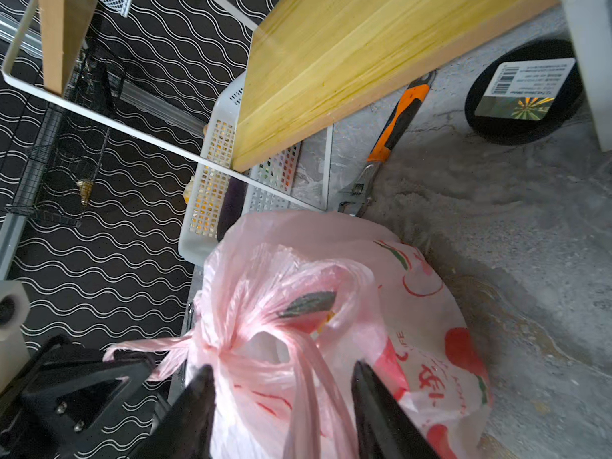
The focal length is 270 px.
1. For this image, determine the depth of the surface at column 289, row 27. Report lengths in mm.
283 millimetres.
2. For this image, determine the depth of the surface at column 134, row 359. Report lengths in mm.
208 millimetres.
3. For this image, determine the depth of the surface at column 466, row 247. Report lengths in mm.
268 millimetres.
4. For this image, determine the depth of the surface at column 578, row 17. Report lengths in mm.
125 millimetres.
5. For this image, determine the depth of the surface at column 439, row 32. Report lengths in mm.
150 millimetres.
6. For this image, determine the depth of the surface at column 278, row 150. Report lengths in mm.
259 millimetres.
